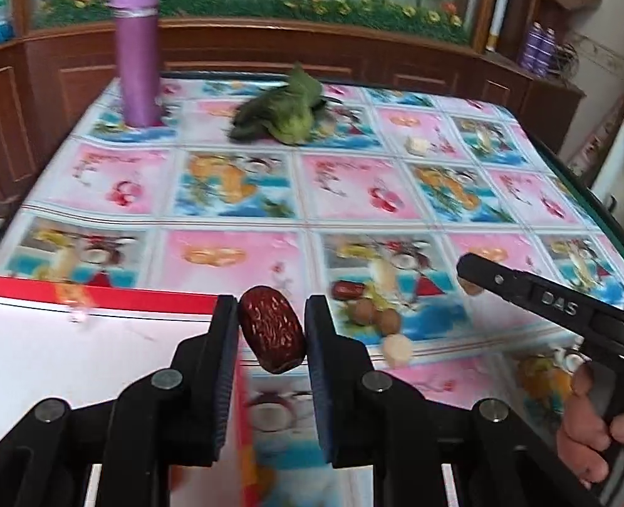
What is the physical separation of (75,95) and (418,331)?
1.411 meters

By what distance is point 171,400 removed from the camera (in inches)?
2.87

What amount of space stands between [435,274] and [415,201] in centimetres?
11.6

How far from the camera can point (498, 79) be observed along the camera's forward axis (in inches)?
53.79

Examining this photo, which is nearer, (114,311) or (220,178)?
(114,311)

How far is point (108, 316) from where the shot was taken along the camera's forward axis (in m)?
0.262

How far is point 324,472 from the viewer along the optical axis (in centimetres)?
22.0

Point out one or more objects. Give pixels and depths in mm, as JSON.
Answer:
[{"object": "purple bottle", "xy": [138, 49], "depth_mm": 410}, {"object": "table", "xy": [524, 187], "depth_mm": 527}, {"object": "pale round fruit", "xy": [398, 350], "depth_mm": 282}, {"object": "dark red wrinkled date", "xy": [271, 329], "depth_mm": 113}, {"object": "leafy green vegetable", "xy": [282, 112], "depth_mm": 453}]

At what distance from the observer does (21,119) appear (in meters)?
1.101

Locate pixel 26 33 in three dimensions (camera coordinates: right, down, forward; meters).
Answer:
(-1.006, -0.764, 0.918)

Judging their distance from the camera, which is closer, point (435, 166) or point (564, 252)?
point (564, 252)

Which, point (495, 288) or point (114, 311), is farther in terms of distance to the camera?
point (114, 311)

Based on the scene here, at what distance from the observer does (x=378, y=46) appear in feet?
4.085

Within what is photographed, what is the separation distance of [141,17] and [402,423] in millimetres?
502

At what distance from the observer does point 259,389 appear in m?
0.256

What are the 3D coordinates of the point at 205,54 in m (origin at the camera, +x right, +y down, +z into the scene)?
(-0.353, -0.674, 1.151)

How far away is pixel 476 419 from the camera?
0.233 feet

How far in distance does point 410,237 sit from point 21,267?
0.381 meters
